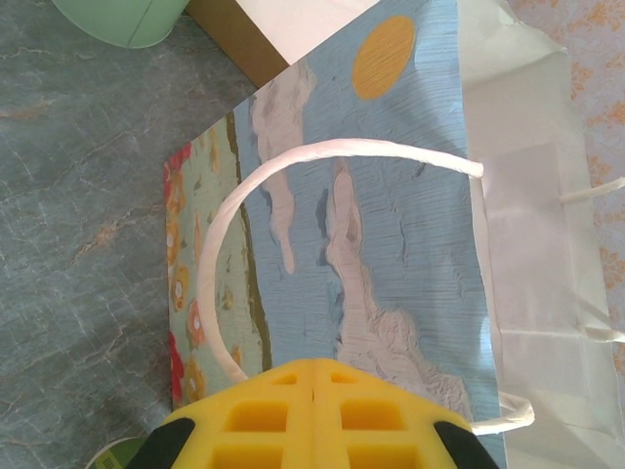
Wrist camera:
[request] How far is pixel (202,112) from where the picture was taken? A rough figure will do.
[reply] 36 centimetres
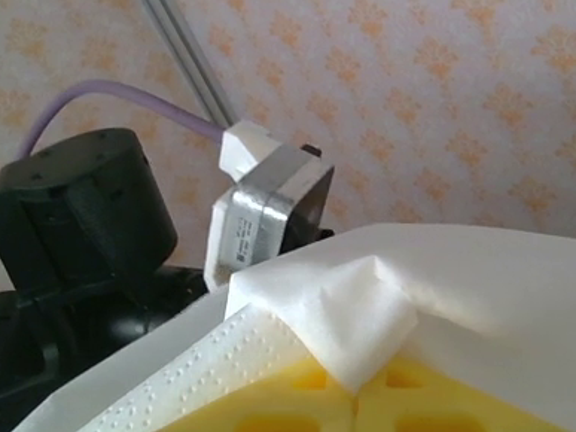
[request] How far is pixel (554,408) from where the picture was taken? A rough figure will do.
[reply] 9 centimetres
